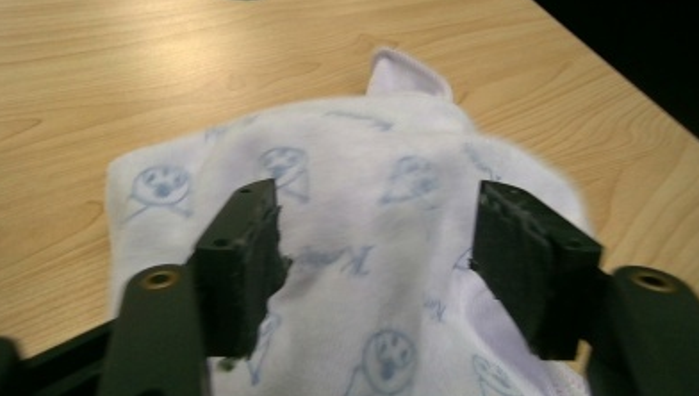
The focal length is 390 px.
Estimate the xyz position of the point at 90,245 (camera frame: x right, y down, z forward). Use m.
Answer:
(-0.113, 0.021, 0.163)

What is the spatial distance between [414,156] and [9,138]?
0.645 feet

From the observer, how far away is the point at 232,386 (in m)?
0.105

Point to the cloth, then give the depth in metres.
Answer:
(380,257), 0.111 metres

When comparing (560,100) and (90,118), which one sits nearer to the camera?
(90,118)

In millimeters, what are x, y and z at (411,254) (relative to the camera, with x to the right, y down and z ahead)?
(18, 17, 116)

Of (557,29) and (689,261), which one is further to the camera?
(557,29)

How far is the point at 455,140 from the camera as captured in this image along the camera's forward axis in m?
0.138

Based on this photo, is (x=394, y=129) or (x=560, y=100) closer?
(x=394, y=129)

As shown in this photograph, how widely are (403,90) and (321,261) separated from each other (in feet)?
0.441

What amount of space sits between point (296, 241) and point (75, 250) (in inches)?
4.24

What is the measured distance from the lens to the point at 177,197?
0.140 meters

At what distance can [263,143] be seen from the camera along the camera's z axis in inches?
5.61

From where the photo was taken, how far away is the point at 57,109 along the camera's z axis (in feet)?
0.649

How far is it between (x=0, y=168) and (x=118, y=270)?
101mm

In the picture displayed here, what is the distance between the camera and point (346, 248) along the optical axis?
115 mm

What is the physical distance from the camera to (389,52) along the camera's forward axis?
228 mm

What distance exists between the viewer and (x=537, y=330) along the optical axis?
0.248 feet
